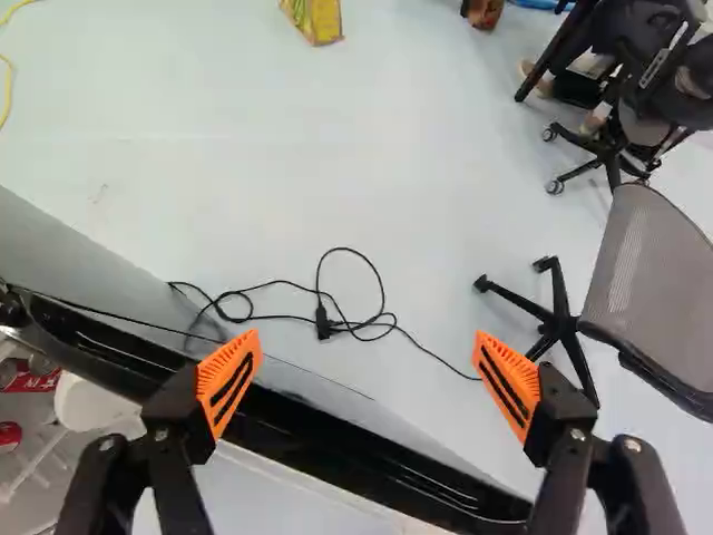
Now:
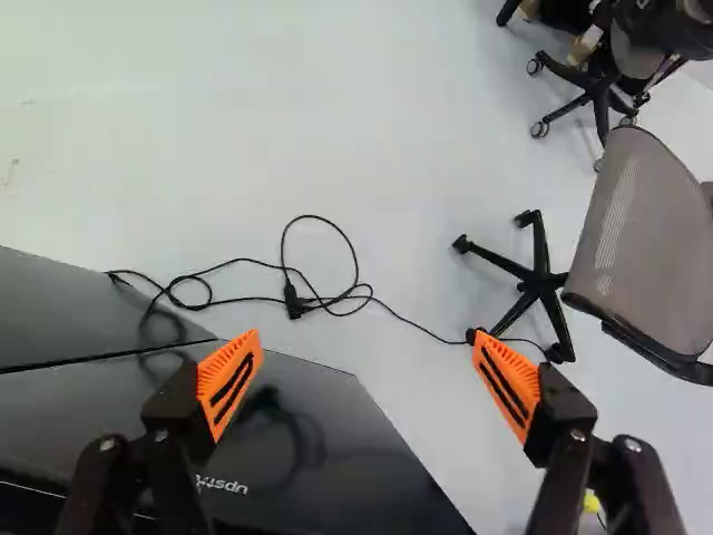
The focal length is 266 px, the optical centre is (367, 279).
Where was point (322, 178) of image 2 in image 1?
[358, 218]
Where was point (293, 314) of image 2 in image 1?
[322, 335]
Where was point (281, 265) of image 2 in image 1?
[315, 289]
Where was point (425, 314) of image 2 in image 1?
[445, 347]
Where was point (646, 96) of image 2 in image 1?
[657, 162]
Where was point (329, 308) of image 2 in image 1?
[355, 332]
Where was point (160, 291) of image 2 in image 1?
[210, 303]
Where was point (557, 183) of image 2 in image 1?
[574, 235]
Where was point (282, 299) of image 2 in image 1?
[313, 319]
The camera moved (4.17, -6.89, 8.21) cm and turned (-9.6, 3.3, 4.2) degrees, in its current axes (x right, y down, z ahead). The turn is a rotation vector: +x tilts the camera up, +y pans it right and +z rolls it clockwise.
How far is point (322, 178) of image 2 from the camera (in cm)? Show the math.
In image 1: (358, 218)
Lens distortion: small
Without the rotation = (358, 218) rotated by (9.6, -3.3, -4.2) degrees = (335, 170)
Shift in x = 335 - 322 = 13 px
Pixels from centre = 335 - 367 = -32 px
Depth = (focal length · move right - pixels from centre · move ahead) / shift = (266 · 4.17 - (-32) · 8.21) / 13 = (1109.22 - (-262.72)) / 13 = 1371.94 / 13 = 105.5 cm
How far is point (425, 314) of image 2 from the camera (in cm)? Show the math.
In image 1: (445, 347)
Lens distortion: small
Without the rotation = (445, 347) rotated by (9.6, -3.3, -4.2) degrees = (430, 295)
Shift in y = 295 - 314 = -19 px
Pixels from centre = 295 - 279 = 16 px
Depth = (focal length · move down - pixels from centre · move ahead) / shift = (266 · (-6.89) - 16 · 8.21) / (-19) = (-1832.74 - 131.36) / (-19) = -1964.1 / (-19) = 103.4 cm
